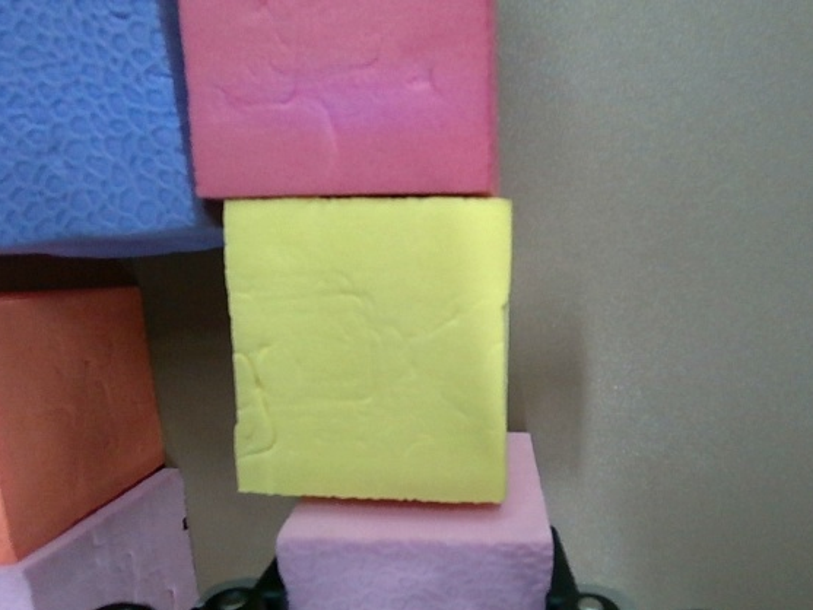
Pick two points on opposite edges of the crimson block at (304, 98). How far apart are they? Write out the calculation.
Real size: about 5.8 cm
Edge pixels: (189, 100), (495, 95)
Size in the image = sqrt((495 - 189)^2 + (100 - 95)^2) = 306 px
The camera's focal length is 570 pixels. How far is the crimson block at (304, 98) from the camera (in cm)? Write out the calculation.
Depth = focal length * real size / size in the image = 570 * 5.8 / 306 = 10.8 cm
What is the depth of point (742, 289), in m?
0.163
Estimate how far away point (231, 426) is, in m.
0.181
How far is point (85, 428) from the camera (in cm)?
14.7
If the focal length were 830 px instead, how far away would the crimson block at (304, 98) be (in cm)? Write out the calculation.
Depth = focal length * real size / size in the image = 830 * 5.8 / 306 = 15.7 cm
